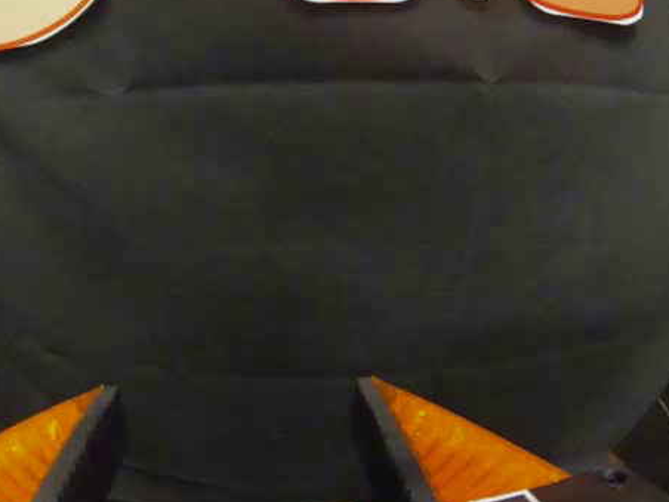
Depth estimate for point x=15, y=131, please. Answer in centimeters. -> 41.8 centimeters, roughly.
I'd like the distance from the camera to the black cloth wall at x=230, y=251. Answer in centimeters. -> Maybe 49.7 centimeters.
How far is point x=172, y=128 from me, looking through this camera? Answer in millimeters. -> That's 429 millimeters.
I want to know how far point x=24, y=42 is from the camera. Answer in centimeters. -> Maybe 36.9 centimeters.
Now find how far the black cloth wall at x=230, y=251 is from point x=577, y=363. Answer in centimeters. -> I get 50.8 centimeters.
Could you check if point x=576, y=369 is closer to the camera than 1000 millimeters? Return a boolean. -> true
